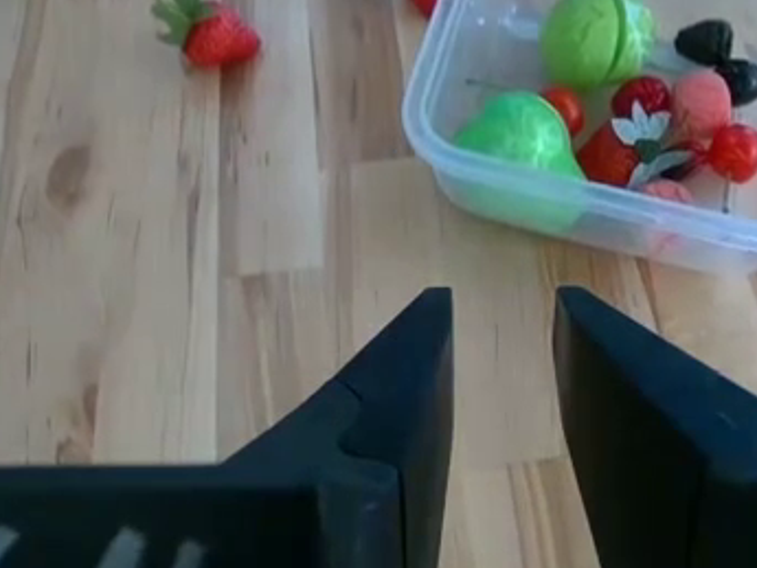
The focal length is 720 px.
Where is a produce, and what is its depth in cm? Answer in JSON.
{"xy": [600, 25], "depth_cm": 31.4}
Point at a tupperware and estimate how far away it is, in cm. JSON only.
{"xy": [736, 235], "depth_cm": 25.1}
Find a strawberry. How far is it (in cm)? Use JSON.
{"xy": [209, 31], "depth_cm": 32.8}
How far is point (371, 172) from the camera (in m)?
0.31
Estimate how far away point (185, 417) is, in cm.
26.0
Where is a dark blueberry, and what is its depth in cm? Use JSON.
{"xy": [707, 38], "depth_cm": 33.6}
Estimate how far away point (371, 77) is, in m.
0.34
